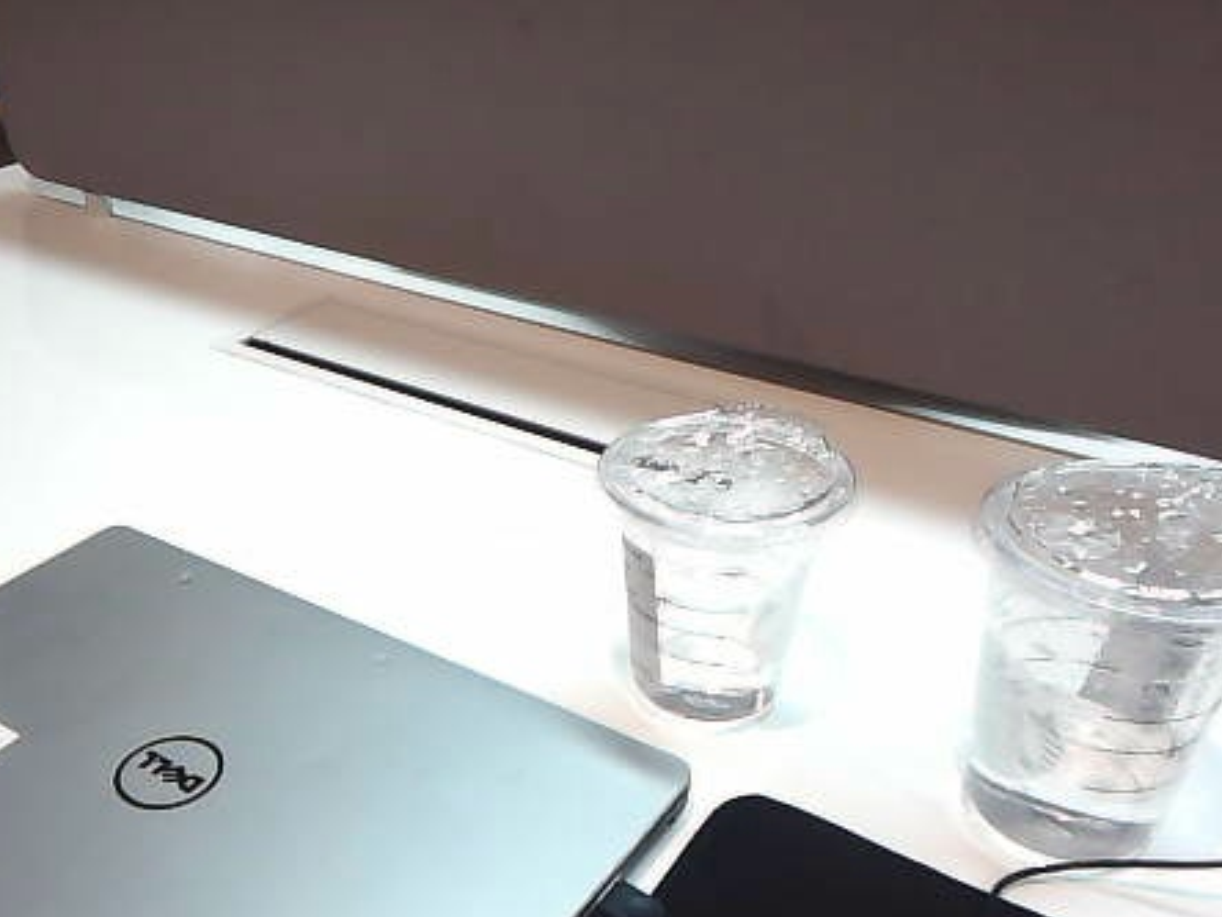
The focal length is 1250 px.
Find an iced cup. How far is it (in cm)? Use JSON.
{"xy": [1140, 579], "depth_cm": 38.0}
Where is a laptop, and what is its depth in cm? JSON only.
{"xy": [155, 821], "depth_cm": 44.6}
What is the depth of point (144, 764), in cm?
47.1
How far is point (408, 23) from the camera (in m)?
0.801
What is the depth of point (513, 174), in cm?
81.5
